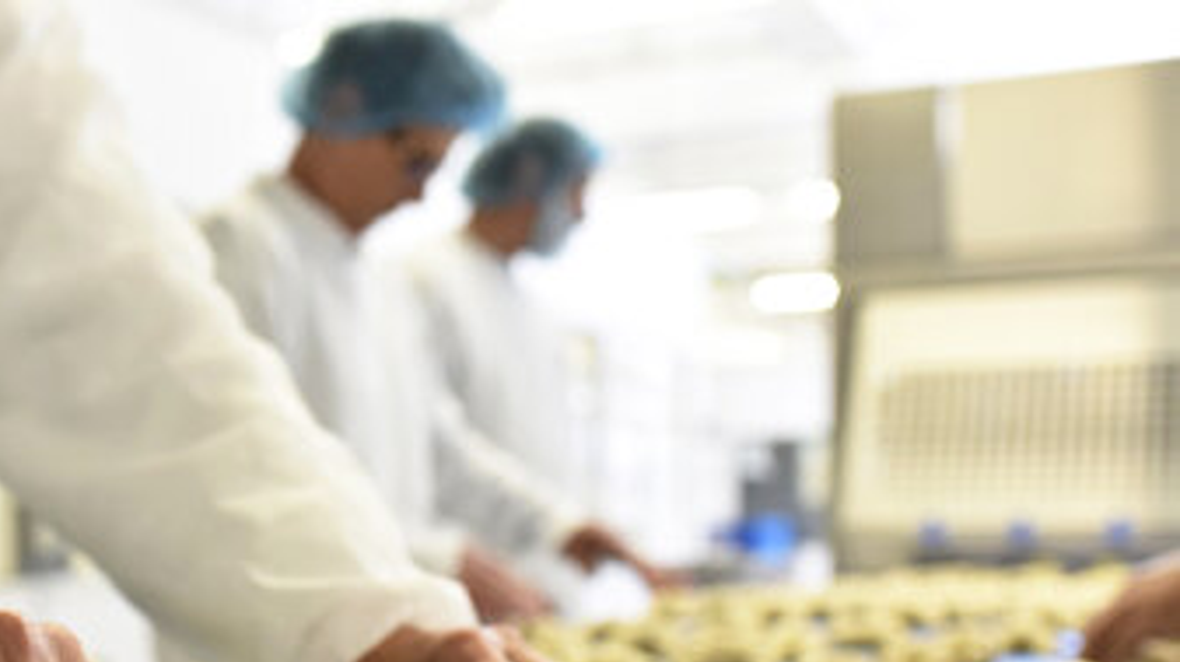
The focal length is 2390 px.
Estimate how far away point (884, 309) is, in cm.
310.4
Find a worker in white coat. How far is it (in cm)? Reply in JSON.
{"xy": [372, 309], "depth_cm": 306.4}
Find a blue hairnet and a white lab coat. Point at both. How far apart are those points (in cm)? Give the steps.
Blue hairnet: at (393, 82), depth ≈ 274.2 cm
White lab coat: at (372, 376), depth ≈ 299.0 cm
Offset across the image ≈ 31.8 cm
Depth offset = 299.0 - 274.2 = 24.8 cm
Total distance = sqrt(offset across the image^2 + depth offset^2) = sqrt(31.8^2 + 24.8^2) = 40.3 cm
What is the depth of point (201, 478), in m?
1.593
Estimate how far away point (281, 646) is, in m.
1.535
